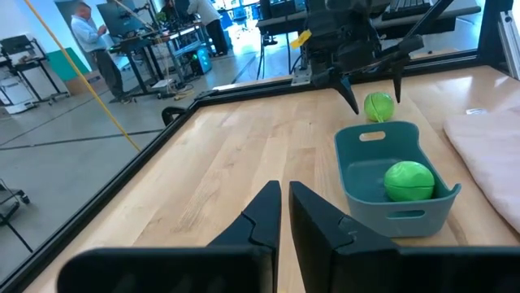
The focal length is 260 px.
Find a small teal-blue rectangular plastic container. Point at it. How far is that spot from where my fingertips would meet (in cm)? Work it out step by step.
Where the fingertips would meet: at (286, 196), depth ≈ 11.0 cm
Small teal-blue rectangular plastic container: at (403, 219), depth ≈ 25.1 cm
Ahead = object depth − fingertip depth = 25.1 − 11.0 = 14.1 cm
Right of the fingertips ≈ 12.6 cm
Down from the fingertips ≈ 4.7 cm
Distance = √(ahead² + right² + down²) = √(14.1² + 12.6² + 4.7²) = 19.5 cm
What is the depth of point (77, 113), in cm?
433.5
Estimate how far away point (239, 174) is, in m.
0.449
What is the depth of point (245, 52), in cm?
463.3
